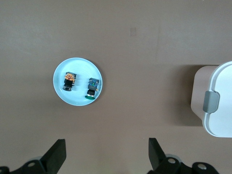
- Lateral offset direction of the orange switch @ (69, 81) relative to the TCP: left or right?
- Left, no doubt.
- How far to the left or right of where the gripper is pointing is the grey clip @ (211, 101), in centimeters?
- Estimate: 28.6 cm to the right.
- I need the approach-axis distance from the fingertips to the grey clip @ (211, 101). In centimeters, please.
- I'd say 24.5 cm.
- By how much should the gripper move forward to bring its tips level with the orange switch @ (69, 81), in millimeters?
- About 357 mm.
